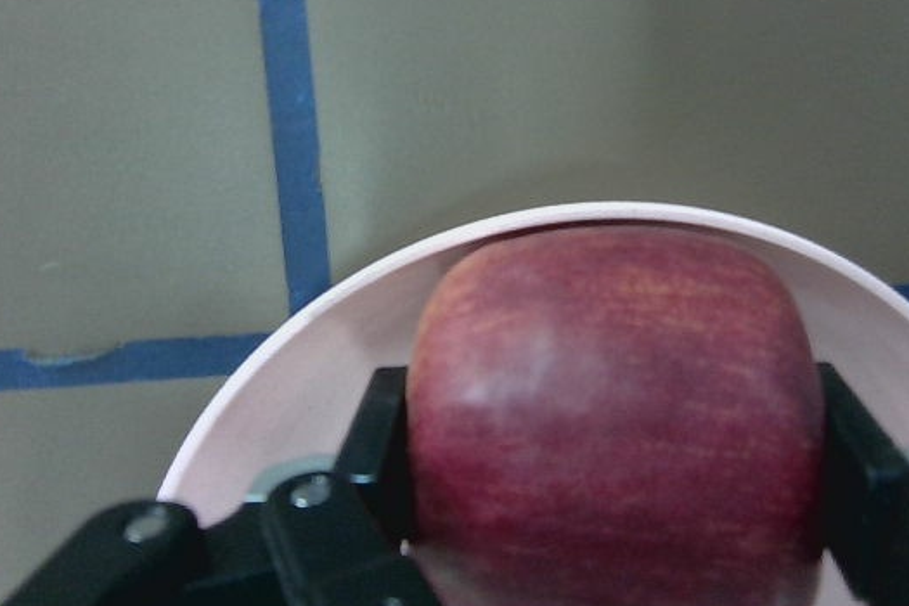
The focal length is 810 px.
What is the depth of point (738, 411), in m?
0.123
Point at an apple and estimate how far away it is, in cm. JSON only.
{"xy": [617, 392], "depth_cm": 12.2}
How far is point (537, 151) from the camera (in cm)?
18.2
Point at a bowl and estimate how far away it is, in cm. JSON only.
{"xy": [281, 416], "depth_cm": 16.7}
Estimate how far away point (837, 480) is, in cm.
11.7
